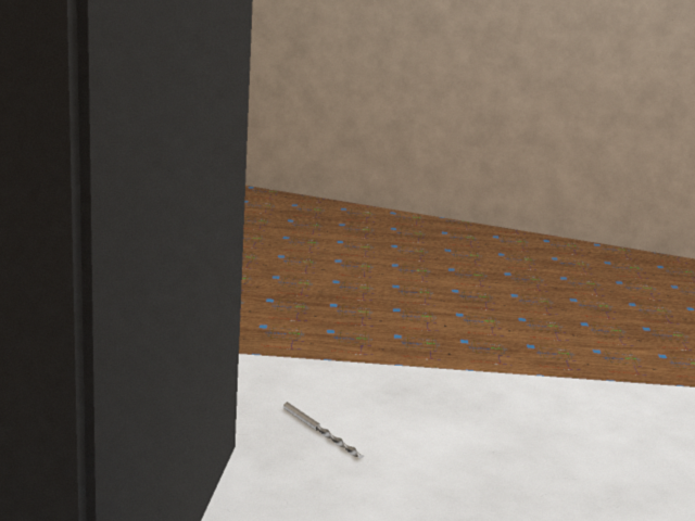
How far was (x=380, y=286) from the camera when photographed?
2697mm

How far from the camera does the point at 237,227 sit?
1.832 feet

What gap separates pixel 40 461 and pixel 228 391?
0.227m

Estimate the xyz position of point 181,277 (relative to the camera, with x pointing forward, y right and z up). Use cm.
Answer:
(45.6, -7.2, -0.7)

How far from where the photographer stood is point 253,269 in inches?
107.95

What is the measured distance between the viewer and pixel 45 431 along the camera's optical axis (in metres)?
0.357

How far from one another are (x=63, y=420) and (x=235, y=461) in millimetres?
264

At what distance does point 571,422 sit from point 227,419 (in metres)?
0.235

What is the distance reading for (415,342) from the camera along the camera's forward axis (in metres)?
2.384

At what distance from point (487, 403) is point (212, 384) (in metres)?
0.230

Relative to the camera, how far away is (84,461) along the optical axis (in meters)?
0.367

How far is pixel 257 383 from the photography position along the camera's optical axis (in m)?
0.703

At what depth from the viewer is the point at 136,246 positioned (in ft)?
1.267

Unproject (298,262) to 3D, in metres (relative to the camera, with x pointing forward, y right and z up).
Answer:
(2.818, -0.134, -0.004)

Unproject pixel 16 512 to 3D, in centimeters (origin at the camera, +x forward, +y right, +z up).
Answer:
(37.1, -11.7, -8.9)

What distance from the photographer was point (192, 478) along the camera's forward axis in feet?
1.711
